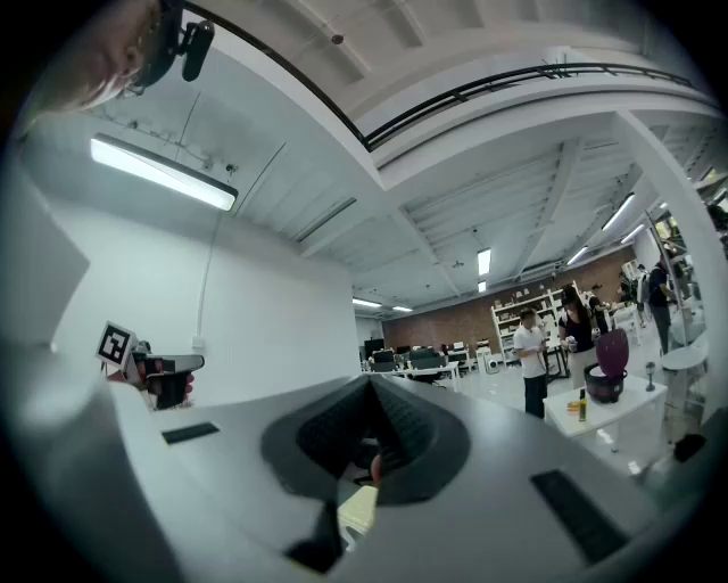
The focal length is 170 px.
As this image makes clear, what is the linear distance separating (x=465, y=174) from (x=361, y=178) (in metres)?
0.855

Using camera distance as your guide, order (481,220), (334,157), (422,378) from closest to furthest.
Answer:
(334,157)
(481,220)
(422,378)

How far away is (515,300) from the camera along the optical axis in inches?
184.18

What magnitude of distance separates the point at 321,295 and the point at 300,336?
635 millimetres

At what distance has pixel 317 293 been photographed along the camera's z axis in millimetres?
2191

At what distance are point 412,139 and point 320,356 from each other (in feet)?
7.765

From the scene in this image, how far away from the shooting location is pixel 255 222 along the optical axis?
1642 mm

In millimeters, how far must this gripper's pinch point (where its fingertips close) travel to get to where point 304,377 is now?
1925

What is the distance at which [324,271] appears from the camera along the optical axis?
2.412 m

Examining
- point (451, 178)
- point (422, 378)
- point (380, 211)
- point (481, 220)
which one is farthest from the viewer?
point (422, 378)

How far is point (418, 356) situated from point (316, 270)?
3148mm

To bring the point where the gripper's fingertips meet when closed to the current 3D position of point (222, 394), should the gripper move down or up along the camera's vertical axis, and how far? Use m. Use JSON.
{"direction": "down", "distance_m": 0.781}

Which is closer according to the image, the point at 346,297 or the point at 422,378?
the point at 346,297

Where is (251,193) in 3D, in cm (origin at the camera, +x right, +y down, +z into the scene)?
(-107.2, -88.6, 126.4)

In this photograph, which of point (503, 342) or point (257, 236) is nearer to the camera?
point (257, 236)

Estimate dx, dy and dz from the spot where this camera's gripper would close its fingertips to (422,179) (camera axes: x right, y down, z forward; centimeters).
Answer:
(42.6, -92.1, 107.1)

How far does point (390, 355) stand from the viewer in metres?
4.336

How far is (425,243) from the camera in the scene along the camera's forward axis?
227.2 cm

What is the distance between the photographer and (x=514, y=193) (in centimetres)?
159.0

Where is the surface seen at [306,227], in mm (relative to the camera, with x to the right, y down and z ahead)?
(-735, -736, 1879)

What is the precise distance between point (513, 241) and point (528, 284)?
3106 mm

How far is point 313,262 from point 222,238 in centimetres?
115.9

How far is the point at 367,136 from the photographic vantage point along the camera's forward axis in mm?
1800

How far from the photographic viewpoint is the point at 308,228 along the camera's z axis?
6.239ft

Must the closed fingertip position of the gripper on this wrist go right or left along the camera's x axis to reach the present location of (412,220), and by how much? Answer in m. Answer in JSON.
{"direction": "right", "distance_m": 0.529}

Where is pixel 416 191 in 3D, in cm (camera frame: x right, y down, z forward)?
(40.0, -82.1, 129.4)

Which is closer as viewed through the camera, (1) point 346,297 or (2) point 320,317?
(2) point 320,317
